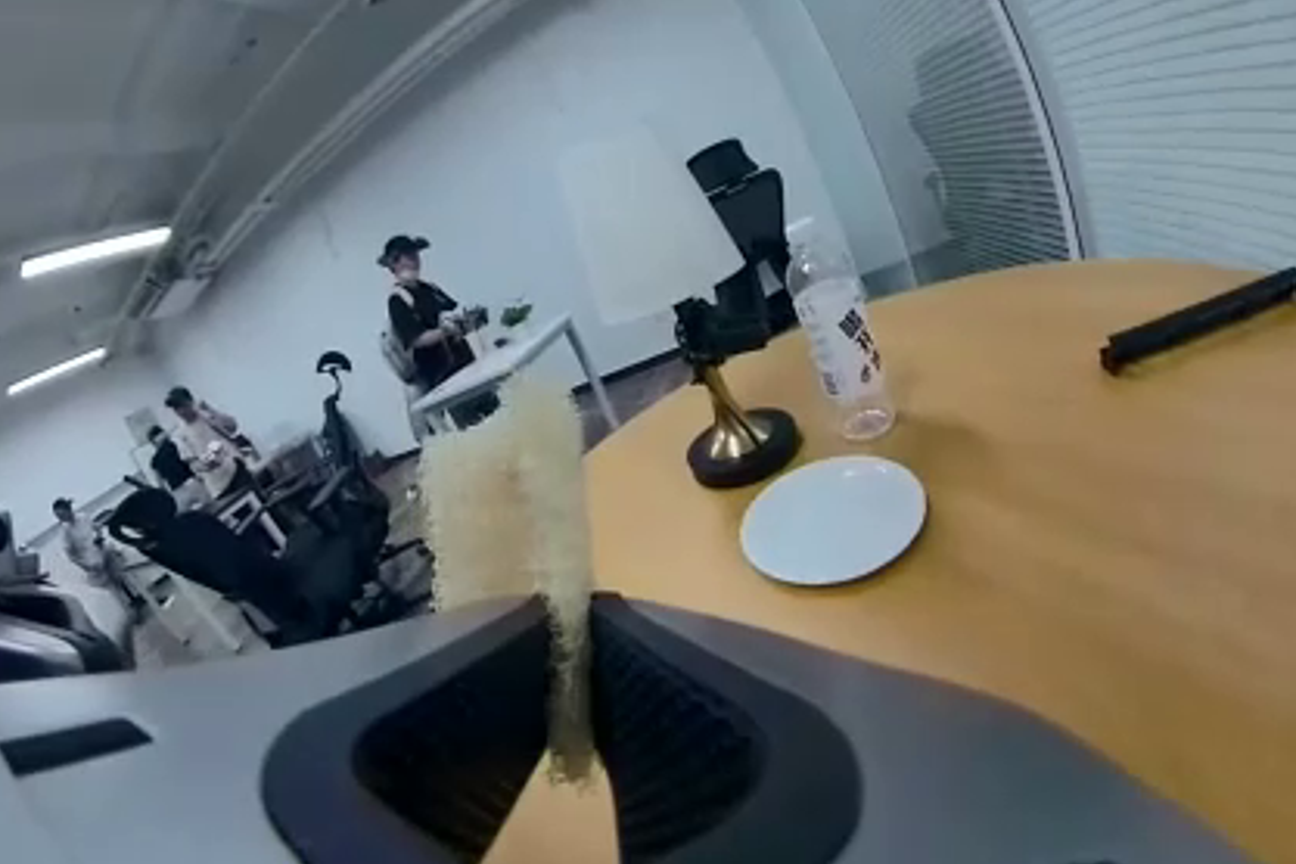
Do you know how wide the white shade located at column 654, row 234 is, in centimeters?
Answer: 12.2 cm
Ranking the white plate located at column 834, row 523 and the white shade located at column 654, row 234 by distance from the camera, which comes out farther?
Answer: the white shade
